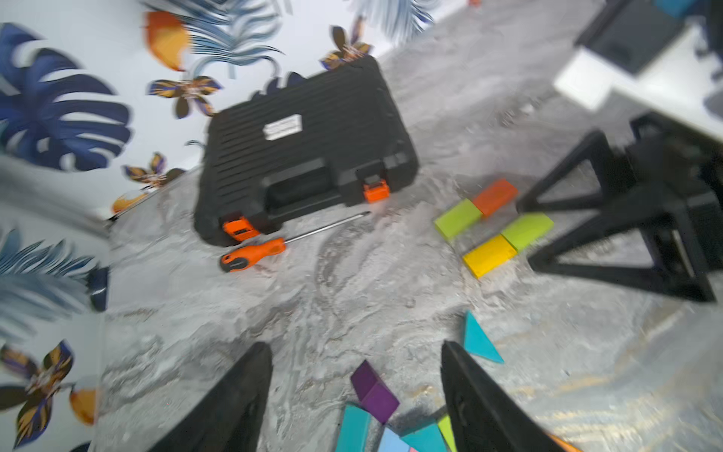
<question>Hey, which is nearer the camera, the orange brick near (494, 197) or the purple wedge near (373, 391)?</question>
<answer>The purple wedge</answer>
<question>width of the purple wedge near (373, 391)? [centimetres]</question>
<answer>3.5 cm</answer>
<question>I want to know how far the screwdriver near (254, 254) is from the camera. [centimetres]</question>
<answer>41.1 cm</answer>
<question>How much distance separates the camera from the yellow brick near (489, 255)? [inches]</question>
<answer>13.1 in</answer>
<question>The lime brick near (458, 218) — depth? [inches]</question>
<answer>14.5 in</answer>
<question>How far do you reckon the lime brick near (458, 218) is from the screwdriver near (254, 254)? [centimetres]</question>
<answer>32.2 cm</answer>
